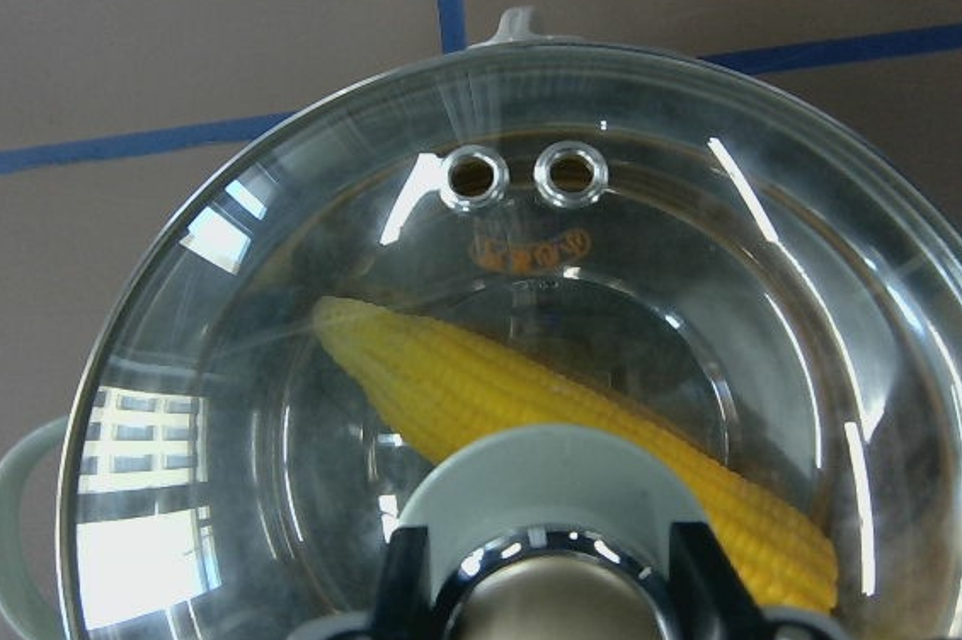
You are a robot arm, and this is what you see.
The approach depth from the fingertips to the pot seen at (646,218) is about 99 mm.
Taken left-right from the claw, the pot is located 38 mm to the right.
Per the wrist feed, pointing the jaws at the pot needs a move up.
